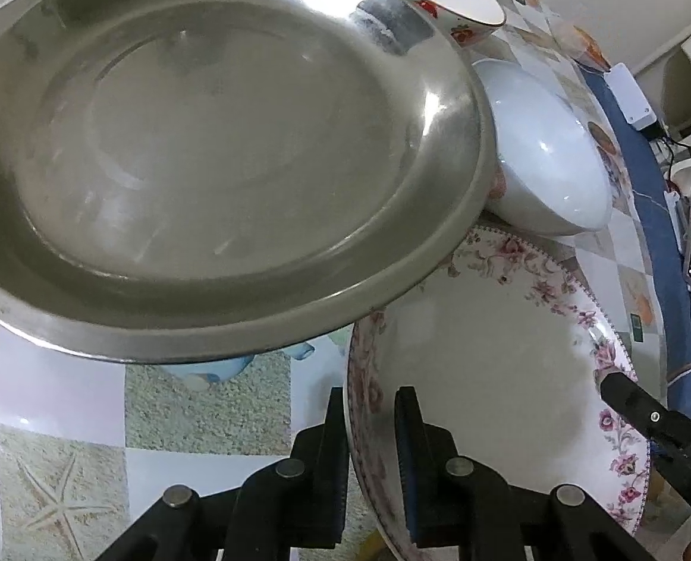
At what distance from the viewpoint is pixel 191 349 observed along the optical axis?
0.07 metres

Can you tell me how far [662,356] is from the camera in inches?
9.58

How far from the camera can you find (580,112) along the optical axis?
1.001 ft

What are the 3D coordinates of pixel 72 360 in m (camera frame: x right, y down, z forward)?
(-0.107, 0.029, 0.110)

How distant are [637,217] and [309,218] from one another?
36.1cm

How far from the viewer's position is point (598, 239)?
24.5 centimetres

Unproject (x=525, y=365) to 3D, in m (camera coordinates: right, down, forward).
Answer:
(0.092, 0.043, 0.167)

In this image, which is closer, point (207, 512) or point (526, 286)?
point (207, 512)

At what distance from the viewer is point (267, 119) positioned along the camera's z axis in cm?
14.1

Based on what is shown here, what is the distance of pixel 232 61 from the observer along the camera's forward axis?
146 mm

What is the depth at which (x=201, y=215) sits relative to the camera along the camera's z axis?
0.391 ft

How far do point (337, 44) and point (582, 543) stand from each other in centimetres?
21.7

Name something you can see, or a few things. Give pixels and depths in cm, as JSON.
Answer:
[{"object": "big steel plate", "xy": [204, 146], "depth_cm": 12.8}]

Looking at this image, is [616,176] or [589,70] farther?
[589,70]

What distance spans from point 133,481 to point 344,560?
0.09 meters

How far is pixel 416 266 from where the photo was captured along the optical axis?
0.316 ft

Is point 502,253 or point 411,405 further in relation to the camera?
point 502,253

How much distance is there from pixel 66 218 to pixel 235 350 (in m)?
0.09
